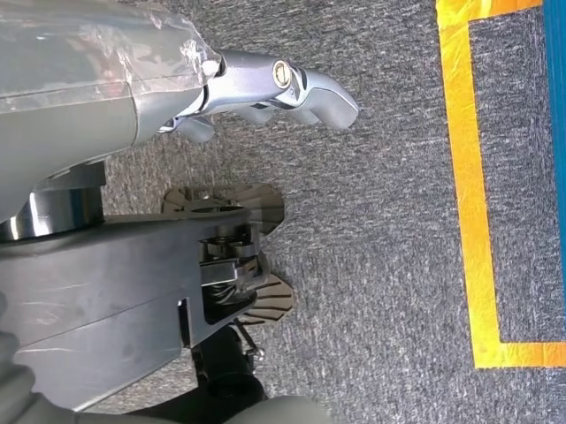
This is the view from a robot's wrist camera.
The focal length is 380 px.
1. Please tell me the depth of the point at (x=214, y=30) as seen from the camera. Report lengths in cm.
about 49.1 centimeters
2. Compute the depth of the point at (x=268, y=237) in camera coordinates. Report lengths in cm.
about 52.4 centimeters
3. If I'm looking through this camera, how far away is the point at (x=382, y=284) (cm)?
about 51.4 centimeters
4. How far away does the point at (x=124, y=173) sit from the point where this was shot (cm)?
about 54.0 centimeters
